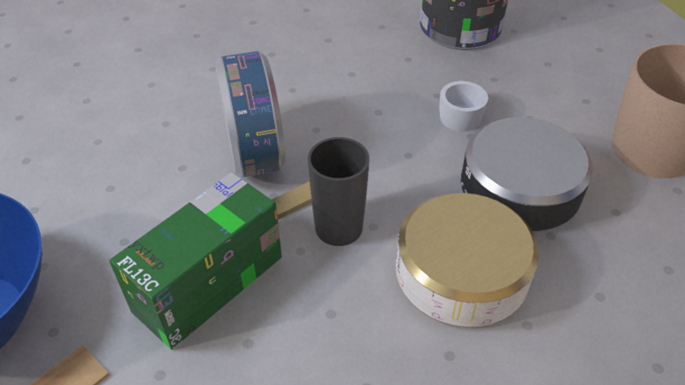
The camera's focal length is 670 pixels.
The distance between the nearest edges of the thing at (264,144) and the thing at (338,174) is 3 cm.
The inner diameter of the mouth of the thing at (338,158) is 3 cm.
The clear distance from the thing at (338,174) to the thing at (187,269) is 3 cm.
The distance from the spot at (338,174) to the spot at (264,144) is 5 cm.
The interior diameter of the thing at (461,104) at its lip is 3 cm.
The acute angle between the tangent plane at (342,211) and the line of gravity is 2 degrees.
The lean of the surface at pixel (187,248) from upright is 90 degrees.
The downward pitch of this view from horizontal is 47 degrees.
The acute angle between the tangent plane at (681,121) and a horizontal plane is 88 degrees.
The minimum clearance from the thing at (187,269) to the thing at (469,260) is 7 cm.
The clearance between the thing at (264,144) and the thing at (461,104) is 13 cm.
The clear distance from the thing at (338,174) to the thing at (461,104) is 11 cm.
